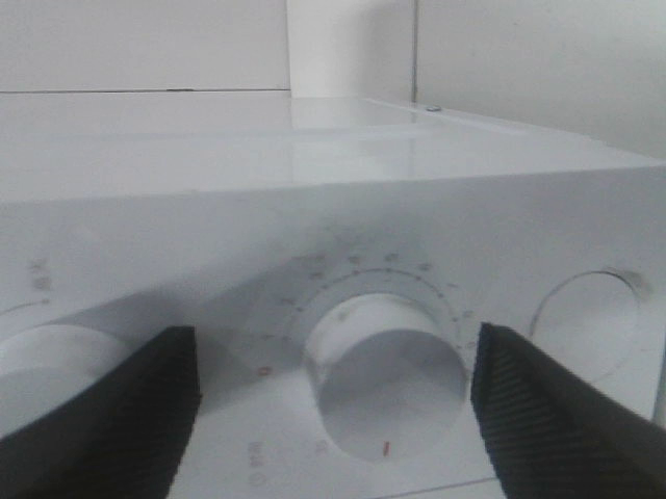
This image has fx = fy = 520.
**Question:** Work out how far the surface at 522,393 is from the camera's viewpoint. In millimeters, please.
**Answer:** 95 millimeters.

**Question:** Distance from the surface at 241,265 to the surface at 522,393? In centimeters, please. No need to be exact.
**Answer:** 7 centimeters.

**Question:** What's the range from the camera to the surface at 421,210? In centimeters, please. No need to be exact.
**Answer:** 13 centimeters.

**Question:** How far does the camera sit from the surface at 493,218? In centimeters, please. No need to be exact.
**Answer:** 13 centimeters.

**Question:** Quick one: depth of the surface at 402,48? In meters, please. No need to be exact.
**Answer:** 0.39 meters.

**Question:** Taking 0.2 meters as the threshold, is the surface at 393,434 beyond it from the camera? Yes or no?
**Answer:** No.

